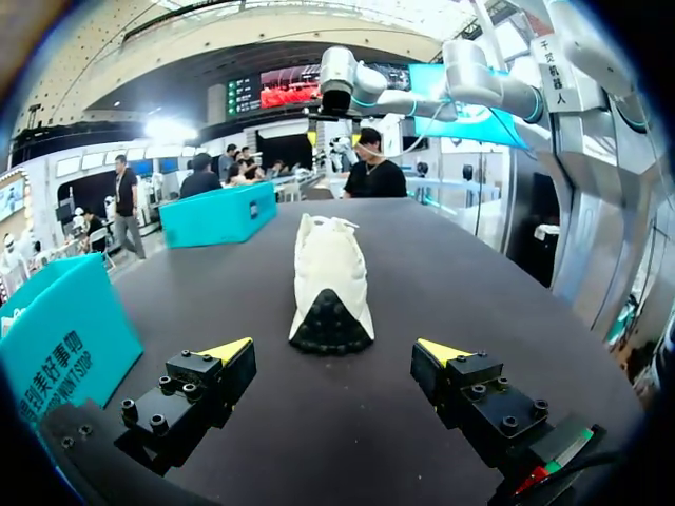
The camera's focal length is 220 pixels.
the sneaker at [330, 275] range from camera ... 19.2cm
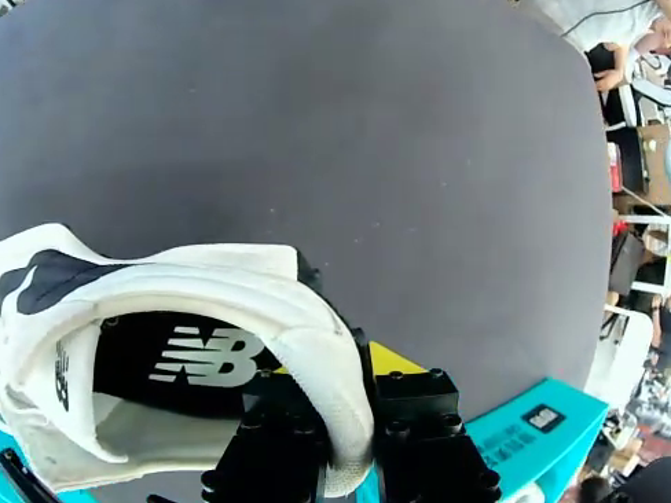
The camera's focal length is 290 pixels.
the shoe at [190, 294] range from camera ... 7.6cm
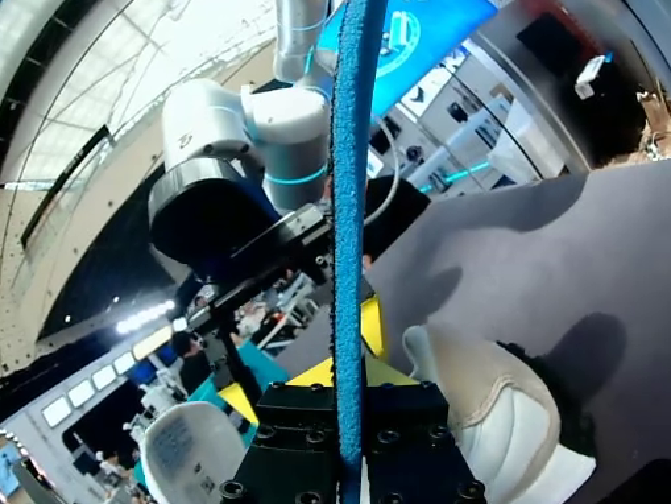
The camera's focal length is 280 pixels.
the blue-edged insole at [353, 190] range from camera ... 6.3cm
